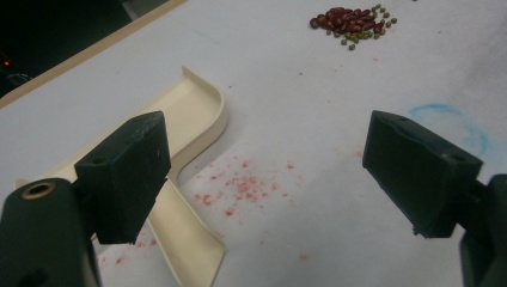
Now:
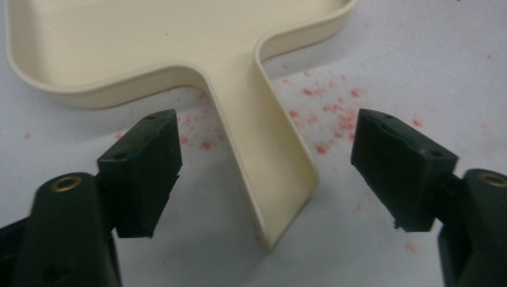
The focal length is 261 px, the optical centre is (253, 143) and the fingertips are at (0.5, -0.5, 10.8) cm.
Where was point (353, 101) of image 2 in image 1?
[244, 170]
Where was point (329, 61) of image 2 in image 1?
[224, 150]
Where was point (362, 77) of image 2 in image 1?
[248, 151]
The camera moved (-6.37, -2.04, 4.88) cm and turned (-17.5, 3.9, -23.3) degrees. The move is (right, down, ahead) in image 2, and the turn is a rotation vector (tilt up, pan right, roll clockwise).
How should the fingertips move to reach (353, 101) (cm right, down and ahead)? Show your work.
Match in image 1: (244, 170)
Lens distortion: small
Corrected for the turn = (244, 170) rotated by (17.5, -3.9, 23.3) degrees = (232, 82)
Shift in x = 232 − 353 = -121 px
Pixels from centre = 232 − 253 = -21 px
Depth = (focal length × move right − pixels from centre × move ahead) / shift = (261 × (-6.37) − (-21) × 4.88) / (-121) = (-1662.57 − (-102.48)) / (-121) = -1560.09 / (-121) = 12.9 cm
Right of the camera = (x − centre x) × depth / focal length = (353 − 253) × 12.9 / 261 = 4.9 cm
Down from the camera = (y − centre y) × depth / focal length = (101 − 143) × 12.9 / 261 = -2.1 cm
Offset = (right, down, depth) − fingertips = (4.9, -2.1, 12.9) − (0.5, -0.5, 10.8) = (4.4, -1.6, 2.1) cm
Between the fingers? no
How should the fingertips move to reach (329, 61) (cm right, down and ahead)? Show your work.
Match in image 1: (224, 150)
Lens distortion: small
Corrected for the turn = (224, 150) rotated by (17.5, -3.9, 23.3) degrees = (221, 53)
Shift in x = 221 − 329 = -108 px
Pixels from centre = 221 − 253 = -32 px
Depth = (focal length × move right − pixels from centre × move ahead) / shift = (261 × (-6.37) − (-32) × 4.88) / (-108) = (-1662.57 − (-156.16)) / (-108) = -1506.41 / (-108) = 13.9 cm
Right of the camera = (x − centre x) × depth / focal length = (329 − 253) × 13.9 / 261 = 4.0 cm
Down from the camera = (y − centre y) × depth / focal length = (61 − 143) × 13.9 / 261 = -4.4 cm
Offset = (right, down, depth) − fingertips = (4.0, -4.4, 13.9) − (0.5, -0.5, 10.8) = (3.5, -3.9, 3.1) cm
Between the fingers? no
